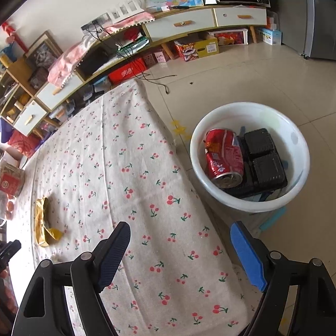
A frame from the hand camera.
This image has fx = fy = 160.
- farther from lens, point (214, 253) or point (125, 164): point (125, 164)
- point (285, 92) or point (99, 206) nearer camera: point (99, 206)
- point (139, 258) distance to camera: 177 millimeters
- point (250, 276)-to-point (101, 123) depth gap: 265 millimeters
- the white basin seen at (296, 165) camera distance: 196 millimeters
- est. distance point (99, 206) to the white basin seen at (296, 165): 326 millimeters
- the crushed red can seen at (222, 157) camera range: 222 millimeters
